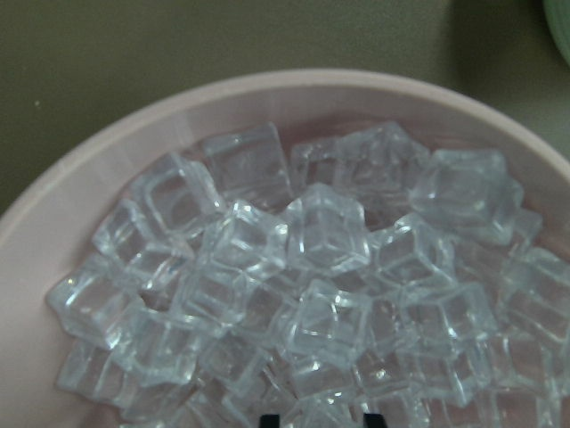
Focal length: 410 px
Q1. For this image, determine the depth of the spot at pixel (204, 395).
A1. approximately 6.1 in

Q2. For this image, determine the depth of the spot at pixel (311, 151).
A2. approximately 6.1 in

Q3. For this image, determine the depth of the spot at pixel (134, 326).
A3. approximately 5.9 in

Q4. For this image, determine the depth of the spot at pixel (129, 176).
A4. approximately 6.2 in

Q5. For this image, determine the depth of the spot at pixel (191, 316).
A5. approximately 5.9 in

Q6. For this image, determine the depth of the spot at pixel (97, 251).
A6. approximately 5.9 in

